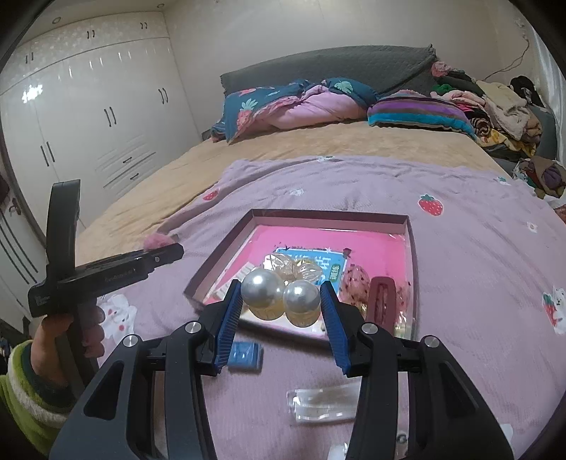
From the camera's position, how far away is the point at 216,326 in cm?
7.4

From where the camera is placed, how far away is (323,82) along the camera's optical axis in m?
1.14

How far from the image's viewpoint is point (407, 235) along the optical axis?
1.003 ft

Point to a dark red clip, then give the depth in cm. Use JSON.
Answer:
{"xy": [380, 301], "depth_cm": 22.0}

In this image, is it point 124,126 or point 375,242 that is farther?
point 124,126

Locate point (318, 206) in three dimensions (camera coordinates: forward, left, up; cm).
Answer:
(45.4, -8.0, 5.5)

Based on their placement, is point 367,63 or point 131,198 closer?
point 131,198

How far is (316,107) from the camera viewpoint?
3.679 ft

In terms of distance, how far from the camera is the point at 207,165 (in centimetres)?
101.5

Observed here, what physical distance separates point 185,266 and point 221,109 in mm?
2550

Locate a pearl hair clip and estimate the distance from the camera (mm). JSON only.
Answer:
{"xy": [262, 292], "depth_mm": 107}

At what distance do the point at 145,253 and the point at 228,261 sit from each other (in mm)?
204

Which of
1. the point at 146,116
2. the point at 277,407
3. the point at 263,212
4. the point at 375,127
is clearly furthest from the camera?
the point at 146,116

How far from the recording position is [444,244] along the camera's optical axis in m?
0.29

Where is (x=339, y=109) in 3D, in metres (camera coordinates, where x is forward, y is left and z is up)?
(1.090, -0.339, 0.721)

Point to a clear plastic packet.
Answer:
[324,405]

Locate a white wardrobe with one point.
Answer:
(88, 124)

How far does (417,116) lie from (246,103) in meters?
1.00

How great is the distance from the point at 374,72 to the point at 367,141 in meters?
1.25

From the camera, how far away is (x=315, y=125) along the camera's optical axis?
1196mm

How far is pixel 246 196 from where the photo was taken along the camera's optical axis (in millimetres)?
558
